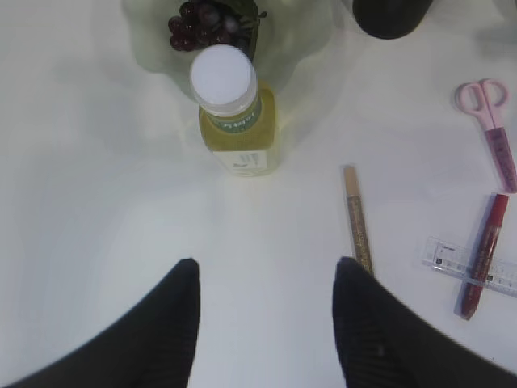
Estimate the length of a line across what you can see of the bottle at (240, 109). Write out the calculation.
Real size: about 6.0 cm
Edge pixels: (198, 118), (274, 102)
Size in the image = sqrt((274 - 198)^2 + (118 - 102)^2) = 78 px
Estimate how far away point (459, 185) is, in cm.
41.4
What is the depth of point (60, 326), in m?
0.42
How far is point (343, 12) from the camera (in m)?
0.45
